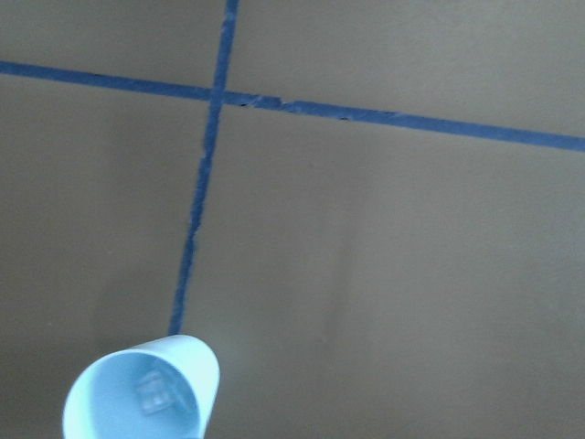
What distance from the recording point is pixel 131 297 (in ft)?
1.02

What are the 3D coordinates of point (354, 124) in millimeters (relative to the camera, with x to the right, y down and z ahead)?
(44, -68, 310)

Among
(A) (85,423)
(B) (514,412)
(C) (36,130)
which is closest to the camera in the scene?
(A) (85,423)

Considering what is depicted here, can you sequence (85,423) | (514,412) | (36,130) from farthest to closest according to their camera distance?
(36,130), (514,412), (85,423)

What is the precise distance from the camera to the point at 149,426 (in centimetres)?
27.8

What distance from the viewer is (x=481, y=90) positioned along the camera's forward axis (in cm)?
30.7

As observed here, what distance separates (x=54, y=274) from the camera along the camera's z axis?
31.6cm

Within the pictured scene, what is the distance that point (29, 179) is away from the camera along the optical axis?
0.32 meters

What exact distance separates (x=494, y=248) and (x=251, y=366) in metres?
0.19

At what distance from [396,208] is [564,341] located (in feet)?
0.49

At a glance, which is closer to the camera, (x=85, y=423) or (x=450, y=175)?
(x=85, y=423)

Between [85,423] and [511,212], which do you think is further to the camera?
[511,212]

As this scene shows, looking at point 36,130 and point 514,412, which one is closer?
point 514,412

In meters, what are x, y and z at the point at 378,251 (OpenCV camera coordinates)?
(0.062, 0.024, 0.305)

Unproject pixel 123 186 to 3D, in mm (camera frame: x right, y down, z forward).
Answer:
(-127, -24, 316)

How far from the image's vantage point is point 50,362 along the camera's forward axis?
1.026 ft

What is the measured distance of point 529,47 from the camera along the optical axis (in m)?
0.31

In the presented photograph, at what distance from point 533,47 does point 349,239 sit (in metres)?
0.19

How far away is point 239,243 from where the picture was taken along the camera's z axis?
1.018 feet

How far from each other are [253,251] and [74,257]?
0.442ft

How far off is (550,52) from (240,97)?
22.8 centimetres

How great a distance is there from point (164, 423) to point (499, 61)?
34.7 centimetres

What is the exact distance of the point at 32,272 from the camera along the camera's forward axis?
0.32 metres
